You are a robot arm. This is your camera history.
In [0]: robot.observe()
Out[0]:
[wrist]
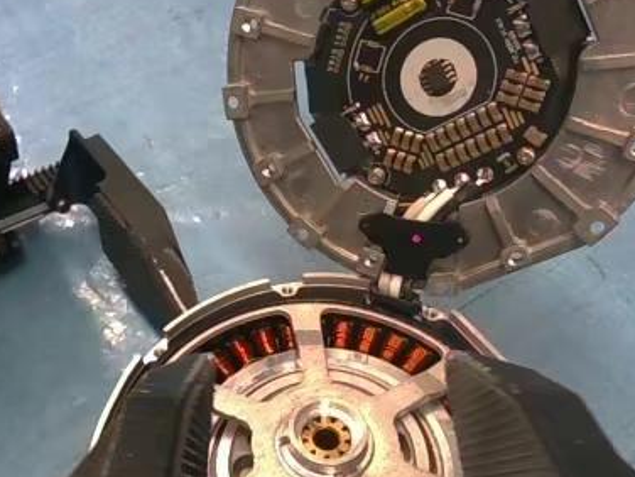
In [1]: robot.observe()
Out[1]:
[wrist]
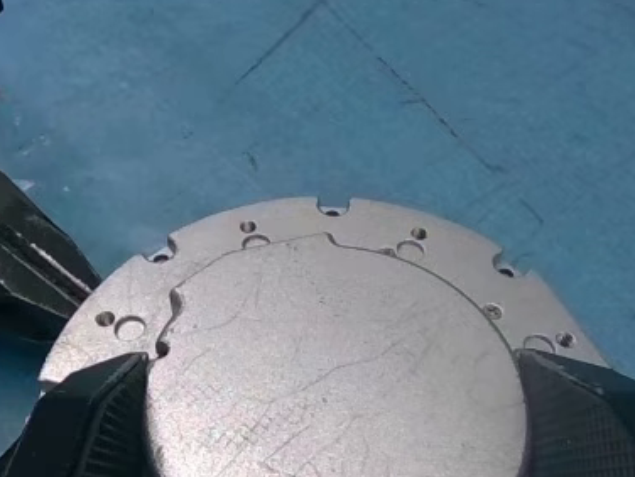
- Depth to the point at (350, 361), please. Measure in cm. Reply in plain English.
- The camera is 9.9 cm from the point at (350, 361).
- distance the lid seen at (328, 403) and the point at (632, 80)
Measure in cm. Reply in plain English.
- Estimated: 17.6 cm.
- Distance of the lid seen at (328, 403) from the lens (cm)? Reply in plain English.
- About 9.4 cm from the camera.
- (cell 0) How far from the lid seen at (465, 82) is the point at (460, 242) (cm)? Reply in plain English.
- About 3.2 cm apart.
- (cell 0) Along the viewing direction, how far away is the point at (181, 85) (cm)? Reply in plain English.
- That's 27.9 cm.
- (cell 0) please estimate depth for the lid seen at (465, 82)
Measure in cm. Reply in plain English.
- Somewhere near 13.8 cm.
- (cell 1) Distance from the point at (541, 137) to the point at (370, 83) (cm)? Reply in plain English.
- Around 5.4 cm, point to point.
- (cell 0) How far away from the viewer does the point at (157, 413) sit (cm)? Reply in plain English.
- Maybe 7.7 cm.
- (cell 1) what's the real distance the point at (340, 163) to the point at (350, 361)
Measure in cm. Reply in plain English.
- Around 10.3 cm, point to point.
